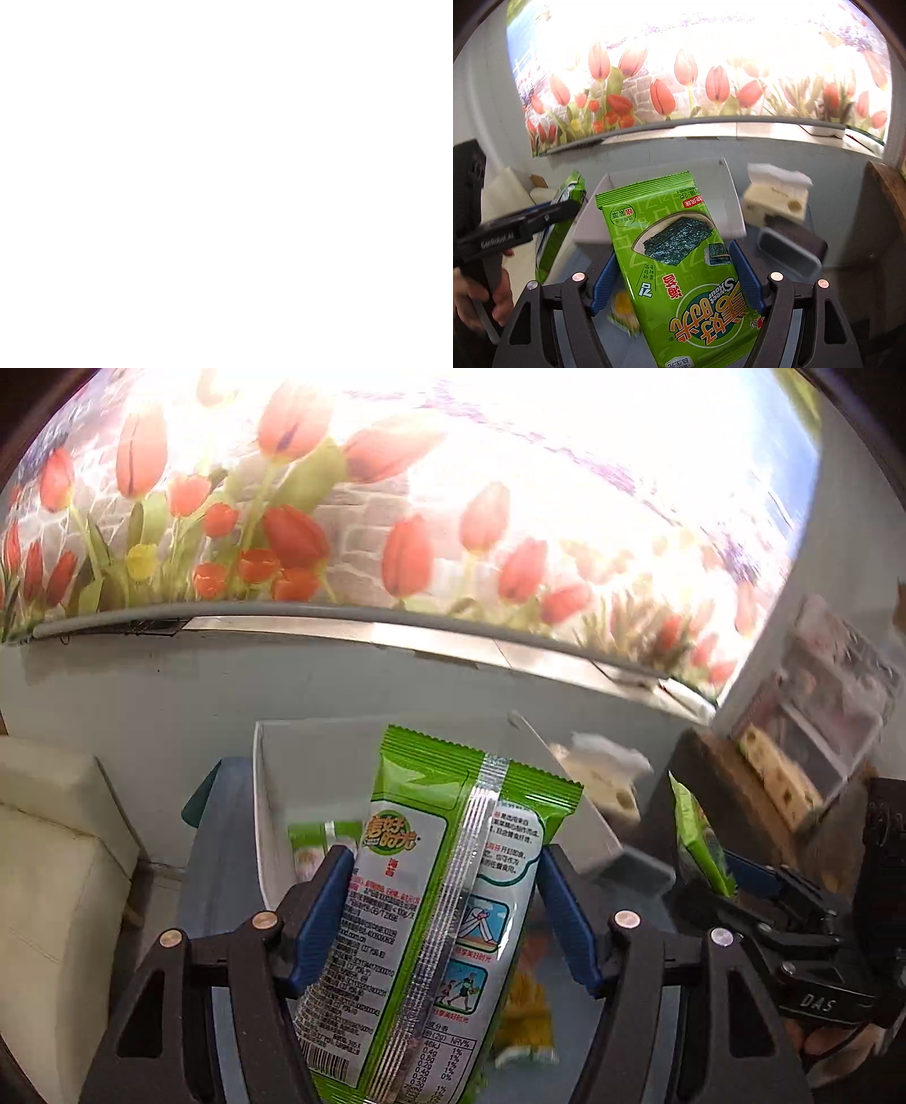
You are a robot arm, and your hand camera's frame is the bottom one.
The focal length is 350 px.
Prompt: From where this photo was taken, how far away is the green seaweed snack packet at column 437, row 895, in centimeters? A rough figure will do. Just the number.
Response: 11

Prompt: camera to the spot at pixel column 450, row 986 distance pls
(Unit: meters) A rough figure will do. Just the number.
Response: 0.10

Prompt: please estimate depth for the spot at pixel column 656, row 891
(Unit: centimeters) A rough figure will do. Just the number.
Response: 37

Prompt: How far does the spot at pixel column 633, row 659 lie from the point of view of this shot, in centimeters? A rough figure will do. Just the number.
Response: 52

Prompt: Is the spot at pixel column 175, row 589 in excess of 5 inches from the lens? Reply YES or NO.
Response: YES

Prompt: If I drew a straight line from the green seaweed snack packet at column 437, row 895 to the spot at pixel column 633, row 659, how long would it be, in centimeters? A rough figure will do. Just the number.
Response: 57

